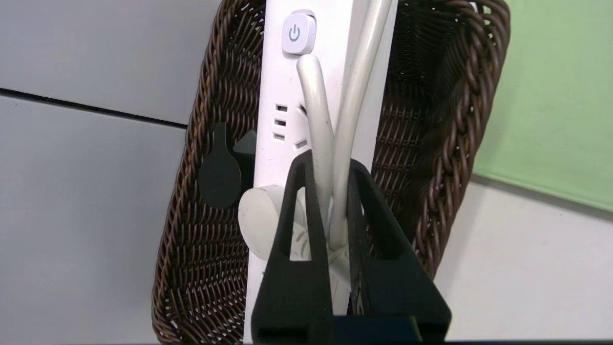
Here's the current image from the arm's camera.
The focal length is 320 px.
The distance between the lens and the bottle at pixel (219,168) is 176 mm.
Of the spot at (67,163) and the spot at (123,223), the camera is closer to the spot at (67,163).
The distance from the camera to the spot at (563,178) is 214 mm.
From the viewpoint of this photo, the spot at (46,329) is 211 mm away.
The spot at (590,168) sits 207 mm from the camera.
From the spot at (563,178) to the bottle at pixel (219,168) it is 228 mm.
The range from the camera to the spot at (89,265) is 220 mm.
